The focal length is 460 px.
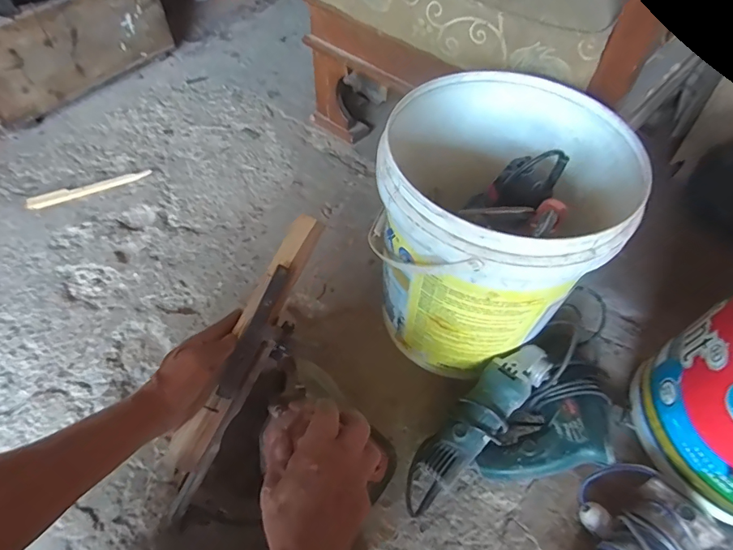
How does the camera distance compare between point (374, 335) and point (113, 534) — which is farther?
point (374, 335)

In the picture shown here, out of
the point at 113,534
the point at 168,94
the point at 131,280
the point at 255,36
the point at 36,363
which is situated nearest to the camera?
the point at 113,534

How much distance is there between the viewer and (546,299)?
556 mm

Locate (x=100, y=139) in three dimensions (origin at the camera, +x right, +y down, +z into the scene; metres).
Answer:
(-0.635, -0.323, 1.099)

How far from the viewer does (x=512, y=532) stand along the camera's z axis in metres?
0.620

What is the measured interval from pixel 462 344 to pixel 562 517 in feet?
0.880

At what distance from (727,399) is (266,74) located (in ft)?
4.058

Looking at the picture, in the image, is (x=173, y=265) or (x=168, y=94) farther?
(x=168, y=94)

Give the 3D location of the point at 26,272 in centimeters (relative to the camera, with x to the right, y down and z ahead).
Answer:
(-63.6, -0.5, 86.1)

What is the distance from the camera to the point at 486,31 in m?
0.682

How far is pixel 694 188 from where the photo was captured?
95.7cm

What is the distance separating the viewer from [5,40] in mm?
982

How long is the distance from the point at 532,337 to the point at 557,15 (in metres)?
0.452

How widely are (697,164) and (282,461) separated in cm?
106.0

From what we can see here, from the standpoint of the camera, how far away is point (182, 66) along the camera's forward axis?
129.2 centimetres

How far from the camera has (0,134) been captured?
3.540 feet

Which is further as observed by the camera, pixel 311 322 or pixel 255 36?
pixel 255 36

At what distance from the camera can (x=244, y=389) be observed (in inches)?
20.79

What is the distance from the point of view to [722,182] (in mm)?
902

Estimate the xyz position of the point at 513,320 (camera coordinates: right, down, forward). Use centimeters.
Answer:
(18.8, 5.8, 58.6)

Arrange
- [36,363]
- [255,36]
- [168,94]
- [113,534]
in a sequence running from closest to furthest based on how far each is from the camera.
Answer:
[113,534] → [36,363] → [168,94] → [255,36]

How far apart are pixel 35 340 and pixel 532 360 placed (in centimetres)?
80.3

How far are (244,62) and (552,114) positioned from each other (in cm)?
99.6
